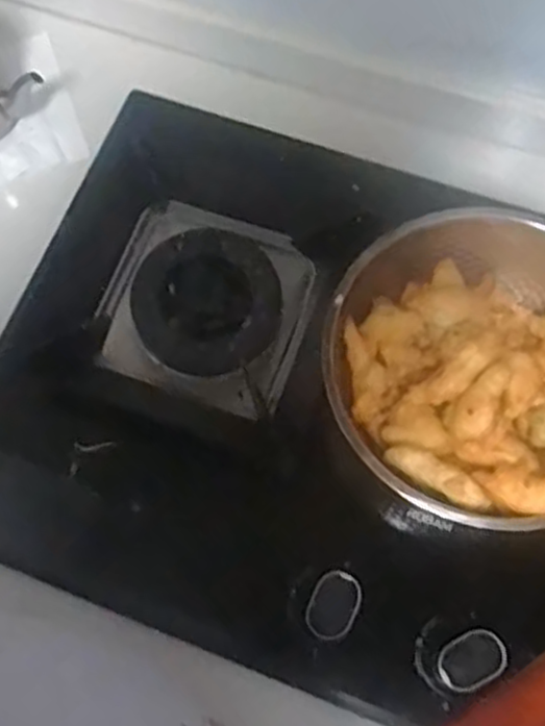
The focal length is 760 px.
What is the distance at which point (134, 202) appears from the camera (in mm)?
682

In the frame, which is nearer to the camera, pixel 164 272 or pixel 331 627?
pixel 331 627

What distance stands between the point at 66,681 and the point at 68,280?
391mm

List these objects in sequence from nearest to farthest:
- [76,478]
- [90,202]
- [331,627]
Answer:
1. [331,627]
2. [76,478]
3. [90,202]

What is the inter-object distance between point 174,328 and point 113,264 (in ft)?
0.303

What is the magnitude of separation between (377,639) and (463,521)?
0.117 metres

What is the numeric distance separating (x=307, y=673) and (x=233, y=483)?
150mm

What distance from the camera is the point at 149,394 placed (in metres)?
0.614

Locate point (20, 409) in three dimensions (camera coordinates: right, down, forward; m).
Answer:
(-0.207, 0.039, 0.615)

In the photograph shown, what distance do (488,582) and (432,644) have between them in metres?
0.061

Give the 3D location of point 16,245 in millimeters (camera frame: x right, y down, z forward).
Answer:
(-233, -106, 682)

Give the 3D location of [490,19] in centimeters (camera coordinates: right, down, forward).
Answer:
(18.1, -28.7, 65.0)

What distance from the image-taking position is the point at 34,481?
605 millimetres

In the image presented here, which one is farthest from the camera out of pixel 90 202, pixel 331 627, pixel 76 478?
pixel 90 202

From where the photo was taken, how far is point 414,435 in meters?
0.565

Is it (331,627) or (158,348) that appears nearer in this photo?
(331,627)

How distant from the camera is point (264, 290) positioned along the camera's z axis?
620mm

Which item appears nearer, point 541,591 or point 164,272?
point 541,591

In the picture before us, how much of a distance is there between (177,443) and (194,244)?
16.6cm

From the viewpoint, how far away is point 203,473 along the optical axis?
0.603 metres

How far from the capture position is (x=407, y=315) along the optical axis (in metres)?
0.573

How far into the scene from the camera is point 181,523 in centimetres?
59.5

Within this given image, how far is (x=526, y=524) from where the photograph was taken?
519mm
